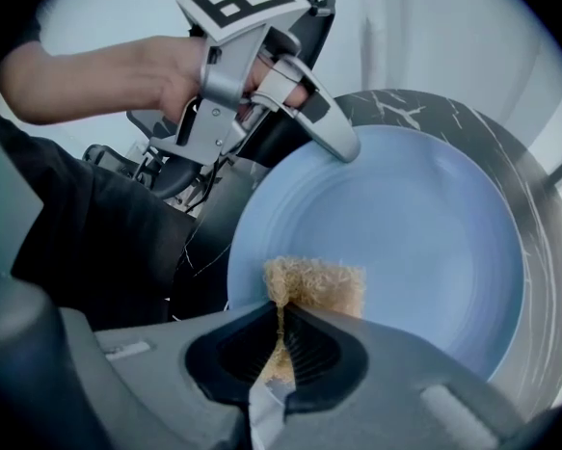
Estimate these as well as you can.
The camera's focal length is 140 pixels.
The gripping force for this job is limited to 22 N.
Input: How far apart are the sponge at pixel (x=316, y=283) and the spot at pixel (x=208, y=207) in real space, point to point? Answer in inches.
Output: Estimated: 6.9 in.
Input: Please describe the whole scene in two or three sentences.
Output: A gripper in the foreground holds a tan, fibrous sponge against a round blue plate. The plate rests on a dark surface with pale, marble-like veins. A person's arm extends from the left, with the hand at a grey mechanical device near the rim of the plate.
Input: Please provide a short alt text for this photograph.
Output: A gripper holds a tan, fibrous sponge over a blue plate.
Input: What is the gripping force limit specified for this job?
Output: The limit is 22 N.
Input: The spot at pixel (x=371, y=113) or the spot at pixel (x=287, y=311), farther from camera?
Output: The spot at pixel (x=371, y=113) is farther.
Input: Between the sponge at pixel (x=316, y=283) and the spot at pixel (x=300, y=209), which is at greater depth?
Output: Looks like the spot at pixel (x=300, y=209).
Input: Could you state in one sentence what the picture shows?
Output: The picture shows a gripper holding a rough, tan sponge at a blue plate, while a person's hand operates a grey device at the plate's edge.
